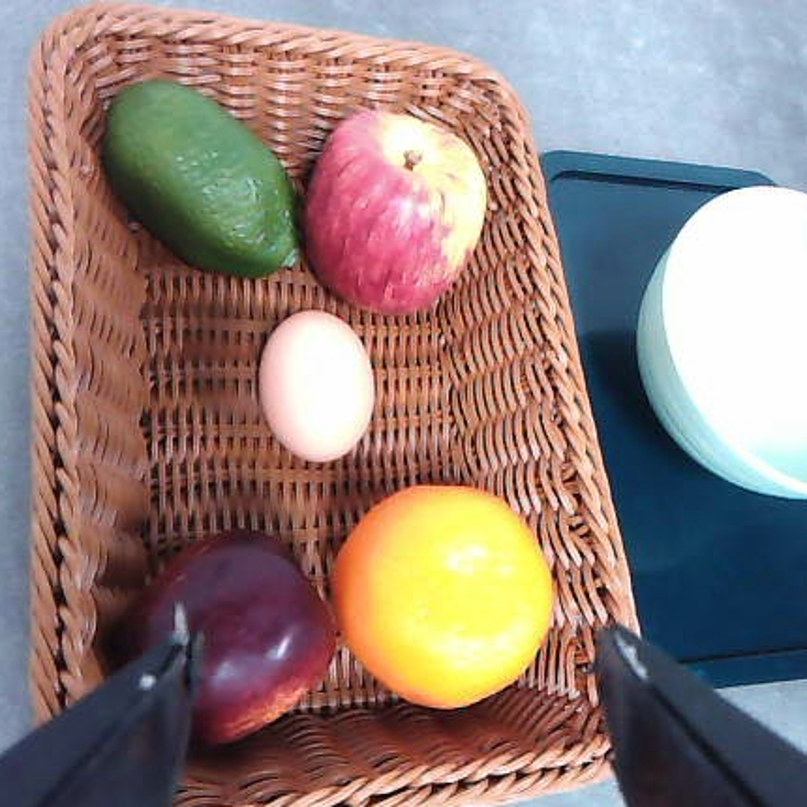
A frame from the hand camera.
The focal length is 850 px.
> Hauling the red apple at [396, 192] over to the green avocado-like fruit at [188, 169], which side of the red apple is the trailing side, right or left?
right
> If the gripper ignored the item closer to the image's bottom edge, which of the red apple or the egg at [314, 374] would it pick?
the red apple
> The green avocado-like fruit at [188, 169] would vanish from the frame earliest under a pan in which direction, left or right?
right
